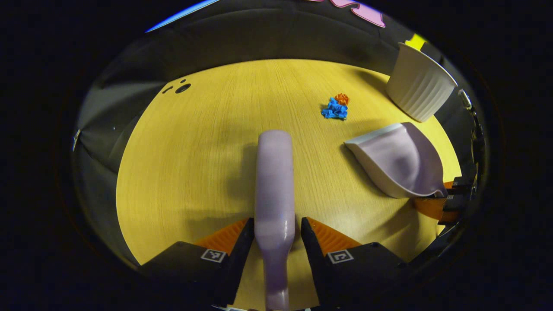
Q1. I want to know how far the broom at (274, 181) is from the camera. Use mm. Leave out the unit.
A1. 123

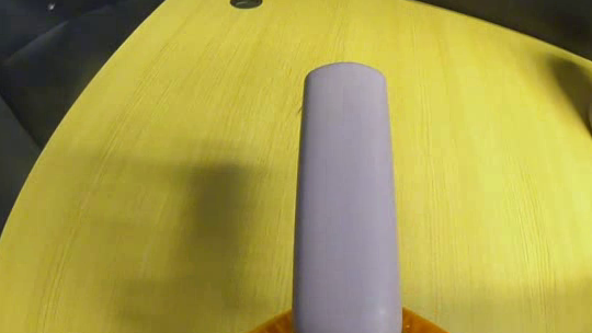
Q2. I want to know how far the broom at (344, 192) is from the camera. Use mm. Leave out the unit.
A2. 116

